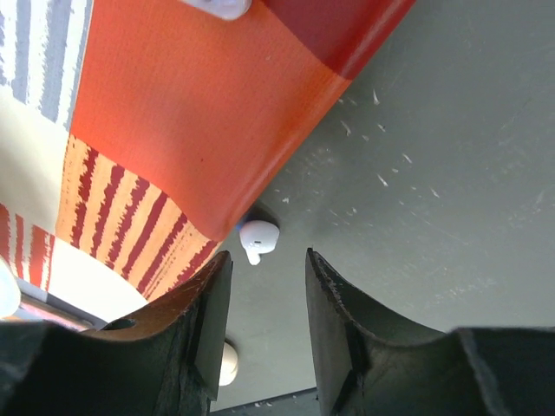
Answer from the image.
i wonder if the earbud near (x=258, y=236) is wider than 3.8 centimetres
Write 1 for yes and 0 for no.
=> 0
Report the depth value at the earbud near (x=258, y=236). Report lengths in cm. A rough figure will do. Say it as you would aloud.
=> Fifteen centimetres.
